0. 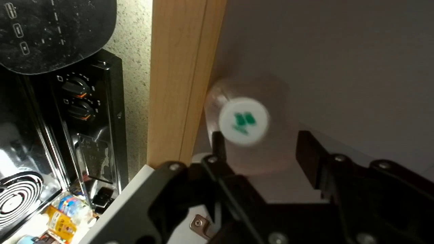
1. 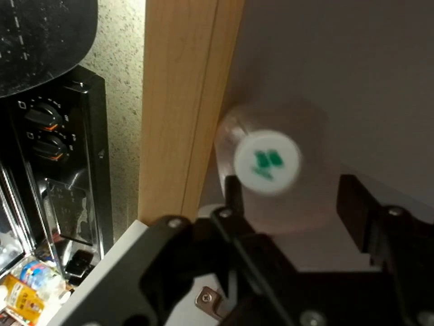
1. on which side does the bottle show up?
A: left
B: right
A
